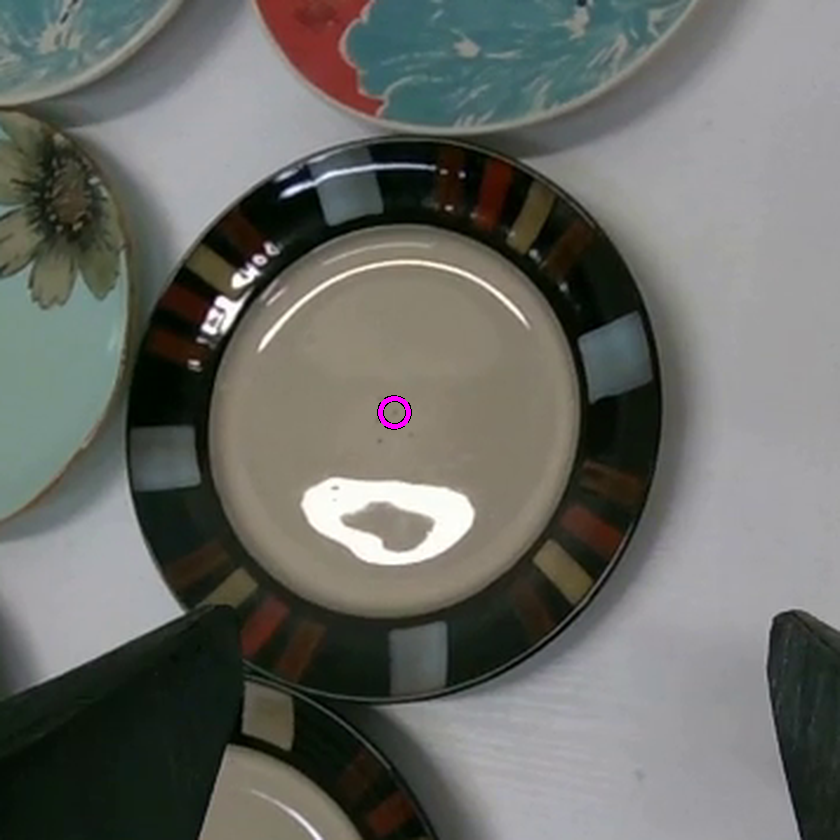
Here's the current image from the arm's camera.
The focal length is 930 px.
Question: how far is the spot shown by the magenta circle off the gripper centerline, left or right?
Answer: 5.4 centimetres to the left

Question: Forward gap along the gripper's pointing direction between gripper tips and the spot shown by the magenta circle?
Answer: 19.5 centimetres

